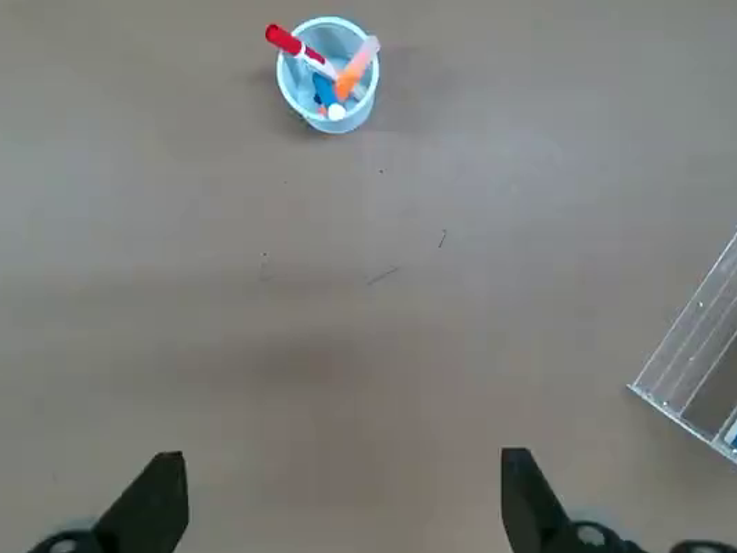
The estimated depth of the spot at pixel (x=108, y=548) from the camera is one hundred eight millimetres.
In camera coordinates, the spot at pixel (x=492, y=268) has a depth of five hundred eighty-one millimetres.
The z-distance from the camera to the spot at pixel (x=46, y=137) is five hundred eighty-five millimetres.
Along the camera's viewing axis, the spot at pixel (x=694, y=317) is five hundred seventy-five millimetres out.
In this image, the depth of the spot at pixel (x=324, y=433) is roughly six hundred nine millimetres.
